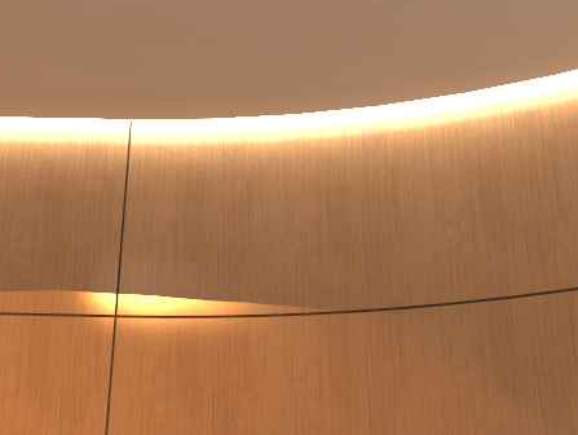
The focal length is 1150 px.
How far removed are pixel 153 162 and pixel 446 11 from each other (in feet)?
4.10

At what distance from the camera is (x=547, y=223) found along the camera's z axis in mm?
3727

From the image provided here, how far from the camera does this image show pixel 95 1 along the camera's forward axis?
11.3ft

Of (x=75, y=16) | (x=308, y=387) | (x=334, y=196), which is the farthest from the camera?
(x=334, y=196)

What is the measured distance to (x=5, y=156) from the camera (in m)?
4.14

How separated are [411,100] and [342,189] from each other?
1.28 ft

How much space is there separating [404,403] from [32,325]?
49.9 inches

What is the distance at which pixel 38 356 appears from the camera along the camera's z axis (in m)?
3.83

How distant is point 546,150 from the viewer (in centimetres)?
383

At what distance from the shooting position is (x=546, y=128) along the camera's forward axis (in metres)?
3.86

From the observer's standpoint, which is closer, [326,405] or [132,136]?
[326,405]

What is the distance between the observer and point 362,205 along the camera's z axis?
3.97 m

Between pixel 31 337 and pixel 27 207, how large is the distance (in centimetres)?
48

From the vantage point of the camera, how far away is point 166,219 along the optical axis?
13.3 feet

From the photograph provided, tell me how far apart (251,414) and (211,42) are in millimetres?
1208

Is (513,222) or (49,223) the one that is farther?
(49,223)

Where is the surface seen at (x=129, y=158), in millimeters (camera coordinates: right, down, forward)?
(-579, -214, 4145)

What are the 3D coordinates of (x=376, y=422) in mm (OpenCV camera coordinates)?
(275, 645, 3652)

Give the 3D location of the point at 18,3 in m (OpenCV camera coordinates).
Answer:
(-0.82, -0.65, 3.45)

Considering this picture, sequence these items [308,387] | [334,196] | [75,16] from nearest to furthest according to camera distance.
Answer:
1. [75,16]
2. [308,387]
3. [334,196]

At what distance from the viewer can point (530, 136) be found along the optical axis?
3.87 m

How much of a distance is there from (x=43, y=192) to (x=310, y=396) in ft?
3.98
